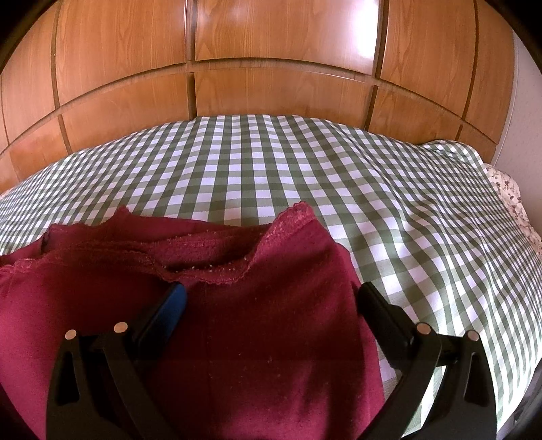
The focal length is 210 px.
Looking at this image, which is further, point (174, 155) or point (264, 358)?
point (174, 155)

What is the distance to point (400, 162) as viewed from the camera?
0.291m

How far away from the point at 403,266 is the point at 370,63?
1.411 feet

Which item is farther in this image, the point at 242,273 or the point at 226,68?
the point at 226,68

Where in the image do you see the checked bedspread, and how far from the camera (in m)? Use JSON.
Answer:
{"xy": [305, 169], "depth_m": 0.236}

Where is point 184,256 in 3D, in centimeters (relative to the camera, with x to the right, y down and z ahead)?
(-5.2, 1.7, 12.0)

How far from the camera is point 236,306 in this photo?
9.5 cm

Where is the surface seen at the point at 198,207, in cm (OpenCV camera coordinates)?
(-6.5, -1.9, 18.3)

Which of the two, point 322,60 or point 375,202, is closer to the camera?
point 375,202

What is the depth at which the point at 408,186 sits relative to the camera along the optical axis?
250 millimetres

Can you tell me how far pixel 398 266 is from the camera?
0.451 ft

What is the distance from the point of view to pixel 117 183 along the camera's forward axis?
218 mm

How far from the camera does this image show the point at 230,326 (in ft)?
0.287

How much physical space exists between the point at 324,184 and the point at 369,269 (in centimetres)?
10.9

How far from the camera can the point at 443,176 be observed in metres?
0.297

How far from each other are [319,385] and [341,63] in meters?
0.482

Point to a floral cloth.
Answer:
(508, 190)

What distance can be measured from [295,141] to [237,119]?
0.409 feet

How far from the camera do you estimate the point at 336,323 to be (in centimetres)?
8.6
